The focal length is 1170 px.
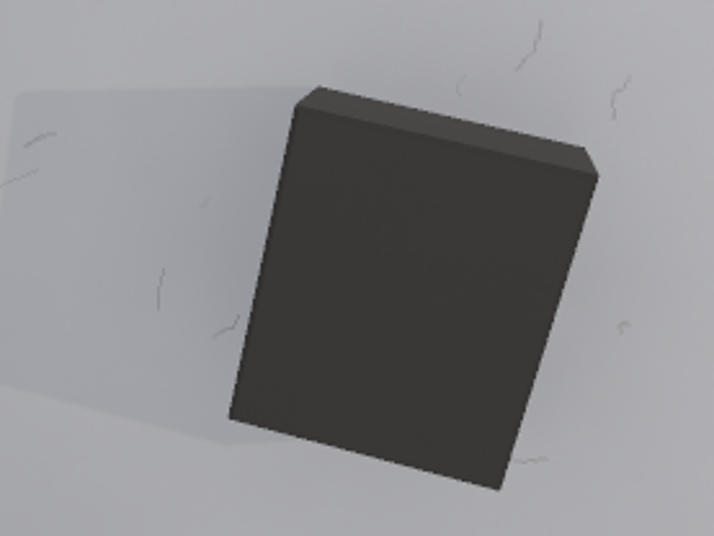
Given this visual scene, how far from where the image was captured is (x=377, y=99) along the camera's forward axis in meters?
0.198

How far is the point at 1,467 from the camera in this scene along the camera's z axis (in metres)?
0.222

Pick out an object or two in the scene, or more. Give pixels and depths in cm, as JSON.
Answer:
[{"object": "block", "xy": [411, 284], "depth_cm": 17.6}]

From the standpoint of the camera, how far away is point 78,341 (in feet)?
0.702

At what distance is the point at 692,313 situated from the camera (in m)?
0.202

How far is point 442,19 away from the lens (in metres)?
0.194

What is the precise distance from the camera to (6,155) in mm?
206
